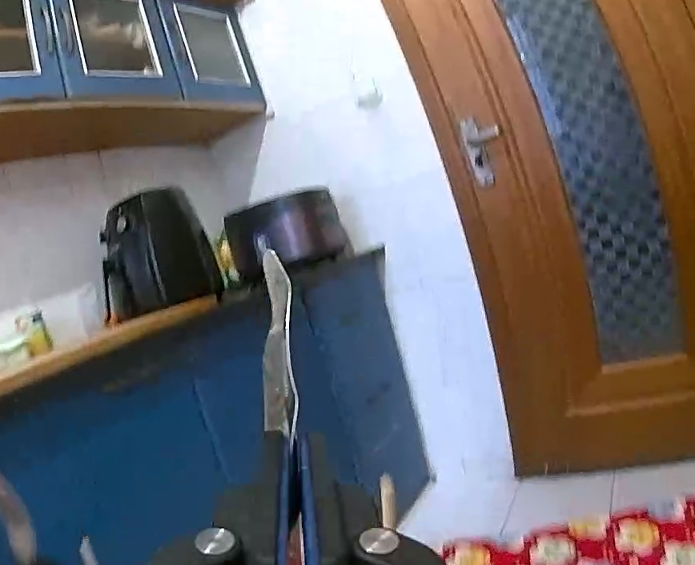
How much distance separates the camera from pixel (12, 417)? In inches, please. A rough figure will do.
21 inches
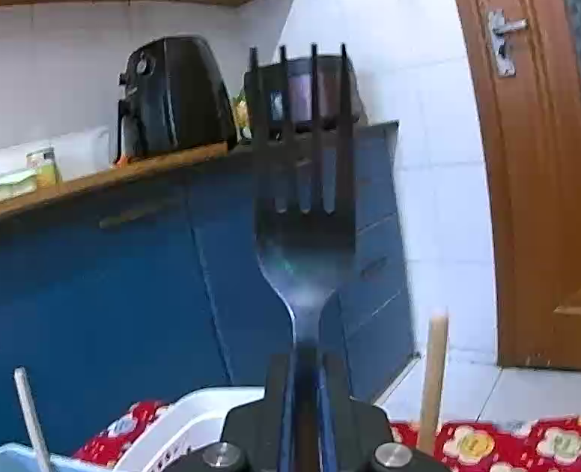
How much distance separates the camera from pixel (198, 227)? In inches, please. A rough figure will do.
32 inches
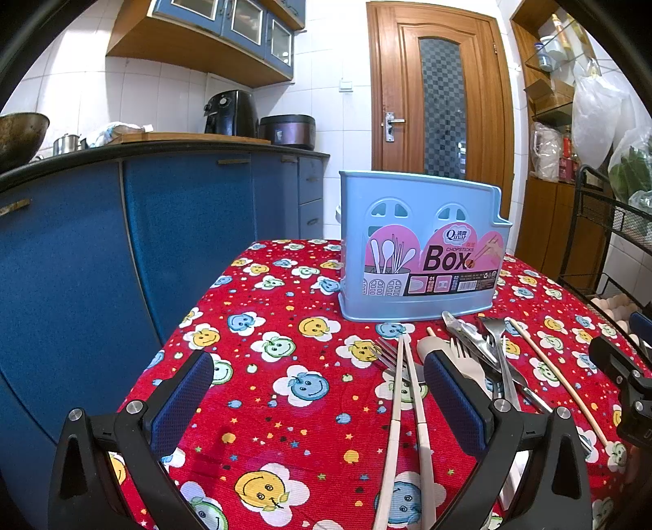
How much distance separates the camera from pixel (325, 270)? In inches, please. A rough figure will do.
14 inches
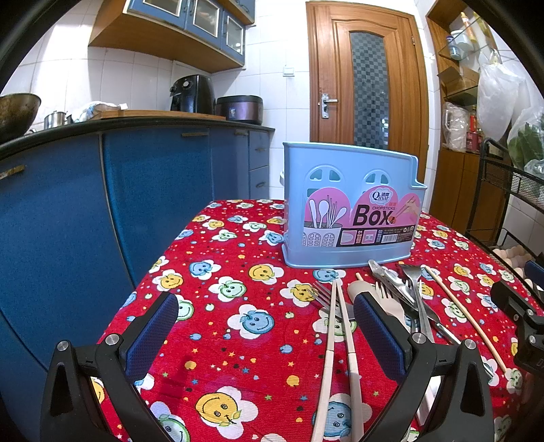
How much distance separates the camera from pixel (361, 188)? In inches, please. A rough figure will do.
8 inches
